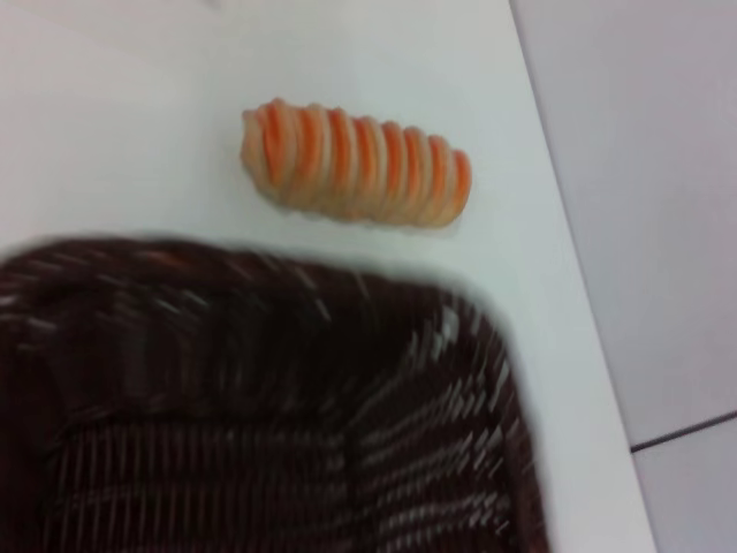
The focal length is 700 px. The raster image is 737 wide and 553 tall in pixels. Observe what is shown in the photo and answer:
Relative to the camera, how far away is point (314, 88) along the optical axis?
46.3 centimetres

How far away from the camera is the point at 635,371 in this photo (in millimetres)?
422

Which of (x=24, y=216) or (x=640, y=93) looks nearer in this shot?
(x=24, y=216)

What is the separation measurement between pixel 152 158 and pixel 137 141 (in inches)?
0.54

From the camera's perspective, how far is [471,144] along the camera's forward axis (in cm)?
49.9

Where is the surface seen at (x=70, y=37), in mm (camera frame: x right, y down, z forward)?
(-176, -139, 406)

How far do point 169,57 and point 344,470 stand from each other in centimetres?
26.6

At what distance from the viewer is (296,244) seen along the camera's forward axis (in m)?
0.404

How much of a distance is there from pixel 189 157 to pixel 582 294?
267 millimetres

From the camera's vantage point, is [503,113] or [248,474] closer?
[248,474]

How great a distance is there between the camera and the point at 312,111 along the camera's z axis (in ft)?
1.315

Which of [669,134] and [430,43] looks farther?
[430,43]

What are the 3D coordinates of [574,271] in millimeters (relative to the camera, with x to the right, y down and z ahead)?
(135, -5, 476)

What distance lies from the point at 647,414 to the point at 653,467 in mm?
30

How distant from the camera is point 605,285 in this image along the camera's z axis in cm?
45.0

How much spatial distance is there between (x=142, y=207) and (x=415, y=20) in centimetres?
27.5

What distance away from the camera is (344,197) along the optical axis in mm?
406

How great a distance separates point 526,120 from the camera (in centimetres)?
53.3

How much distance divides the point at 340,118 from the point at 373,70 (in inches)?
4.05

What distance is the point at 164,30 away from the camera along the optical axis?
1.421ft

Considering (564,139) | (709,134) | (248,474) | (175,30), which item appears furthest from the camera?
(564,139)

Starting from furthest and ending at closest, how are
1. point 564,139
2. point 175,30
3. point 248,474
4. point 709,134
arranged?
point 564,139, point 175,30, point 709,134, point 248,474

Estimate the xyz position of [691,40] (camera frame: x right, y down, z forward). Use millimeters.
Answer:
(178, -134, 397)
